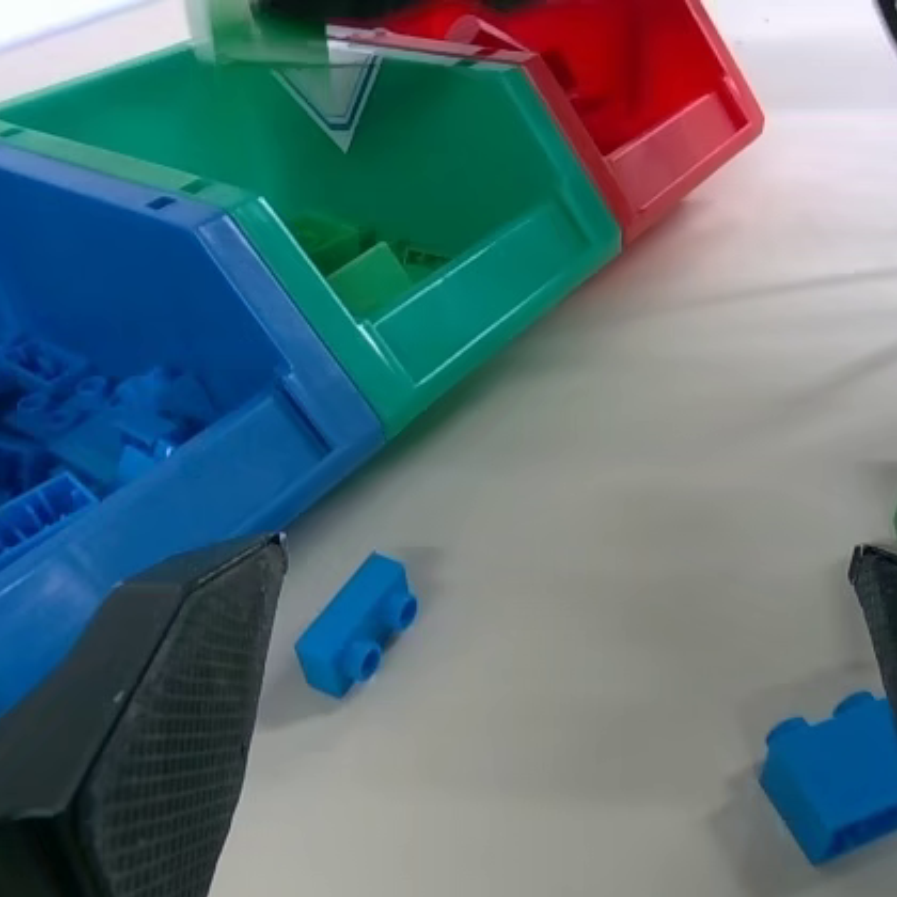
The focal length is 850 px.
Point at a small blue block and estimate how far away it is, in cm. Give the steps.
Location: (372, 609)
Opposite edges: (312, 684), (404, 577)
Size in the image = sqrt((404 - 312)^2 + (684 - 577)^2) = 141 px
True size: about 3.2 cm
Distance from the camera = focal length * true size / size in the image = 850 * 3.2 / 141 = 19.3 cm
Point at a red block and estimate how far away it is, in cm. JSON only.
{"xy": [643, 86], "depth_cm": 36.2}
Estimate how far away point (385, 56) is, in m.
0.287
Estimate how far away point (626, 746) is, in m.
0.174
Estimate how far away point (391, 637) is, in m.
0.200
